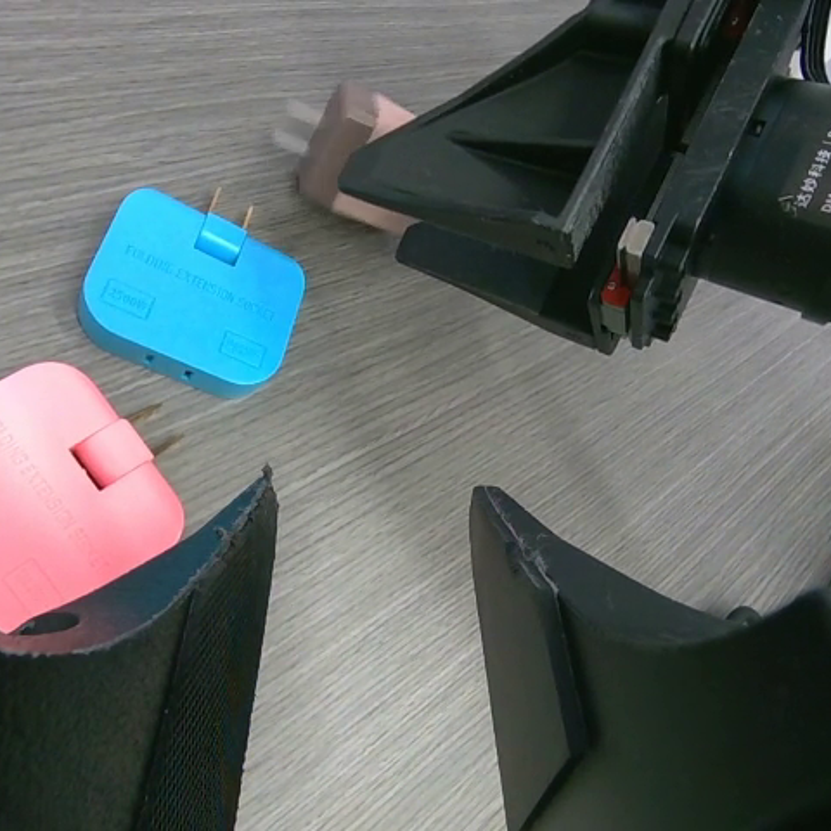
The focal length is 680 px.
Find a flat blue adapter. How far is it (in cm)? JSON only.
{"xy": [194, 291], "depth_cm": 22.0}
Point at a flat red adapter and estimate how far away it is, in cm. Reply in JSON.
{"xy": [30, 494], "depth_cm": 18.1}
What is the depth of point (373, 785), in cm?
21.8
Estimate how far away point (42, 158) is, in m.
0.225
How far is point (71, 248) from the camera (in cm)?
22.1
